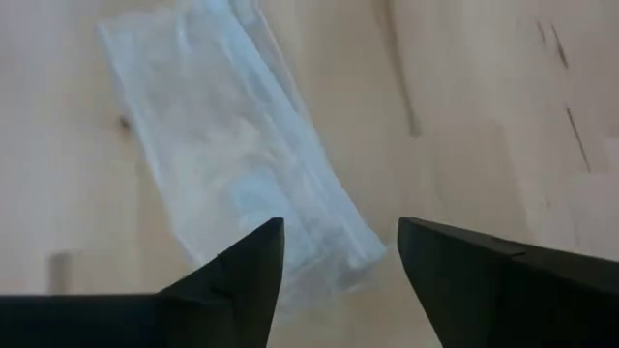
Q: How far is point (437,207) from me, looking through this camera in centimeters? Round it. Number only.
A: 14
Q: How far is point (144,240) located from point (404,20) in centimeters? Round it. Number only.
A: 17
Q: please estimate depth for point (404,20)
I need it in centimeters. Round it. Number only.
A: 16
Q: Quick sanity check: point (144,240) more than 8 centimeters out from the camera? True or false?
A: True
